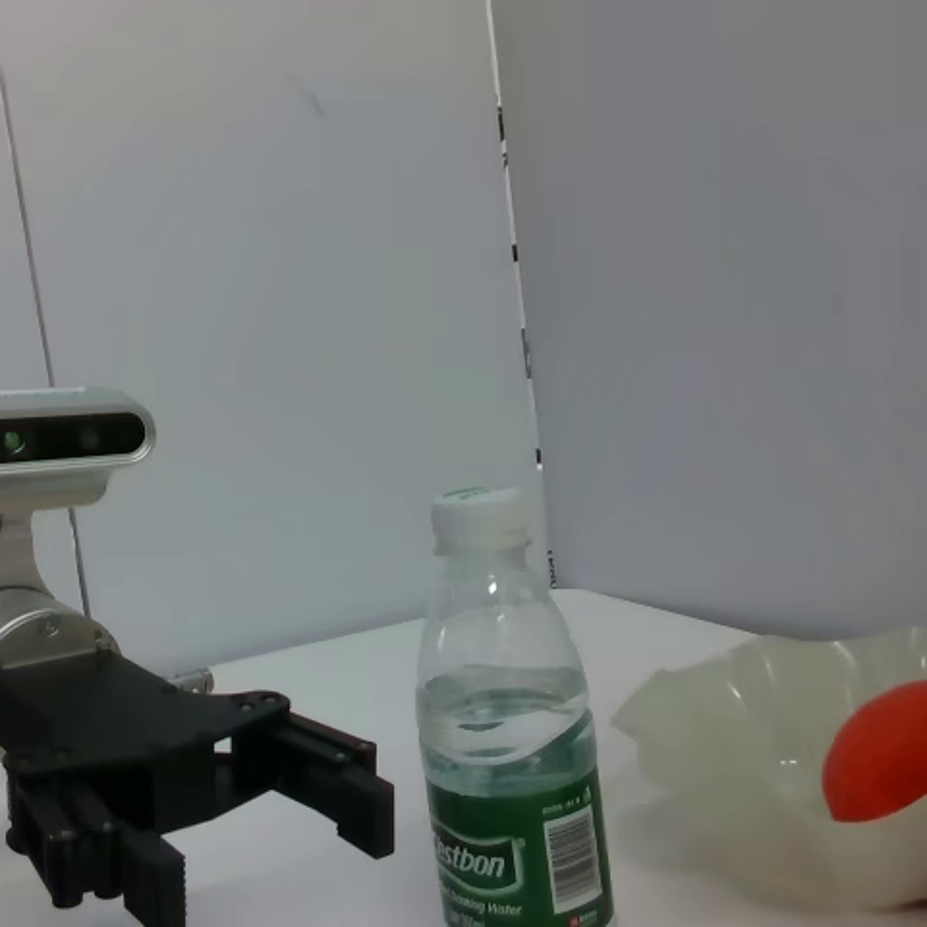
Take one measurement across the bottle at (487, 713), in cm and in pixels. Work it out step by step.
True size ≈ 5.7 cm
Opposite edges: (418, 721), (587, 703)
Size in pixels = √((587 − 418)² + (721 − 703)²) = 170 px
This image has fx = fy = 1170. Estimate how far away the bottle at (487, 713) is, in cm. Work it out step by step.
Depth = focal length × true size ÷ size in pixels = 1170 × 5.7 ÷ 170 = 39.2 cm
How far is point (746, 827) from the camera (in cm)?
44.3
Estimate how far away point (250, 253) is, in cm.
91.1
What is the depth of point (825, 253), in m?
0.733
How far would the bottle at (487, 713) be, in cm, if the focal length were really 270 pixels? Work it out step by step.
Depth = focal length × true size ÷ size in pixels = 270 × 5.7 ÷ 170 = 9.1 cm
